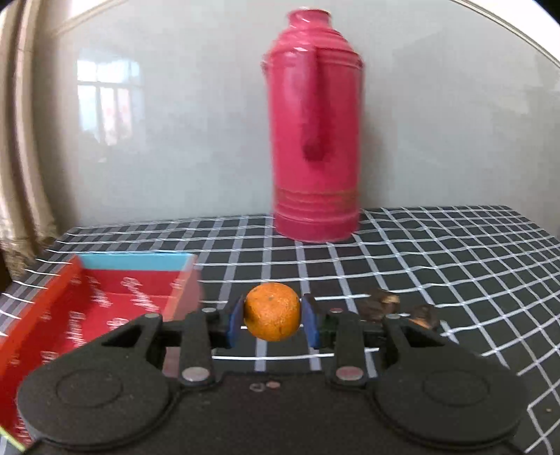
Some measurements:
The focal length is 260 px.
**Question:** Compared with the orange tangerine seen at column 272, row 312, is the tall red thermos seen at column 315, row 140 farther from the camera?
a. No b. Yes
**Answer:** b

**Question:** What is the distance between the surface at column 303, row 425 and the orange tangerine seen at column 272, row 312, measured point to point?
a. 0.116 m b. 0.081 m c. 0.165 m d. 0.237 m
**Answer:** b

**Question:** What is the depth value of the surface at column 303, row 425?
a. 0.028 m b. 0.018 m c. 0.012 m d. 0.044 m
**Answer:** d

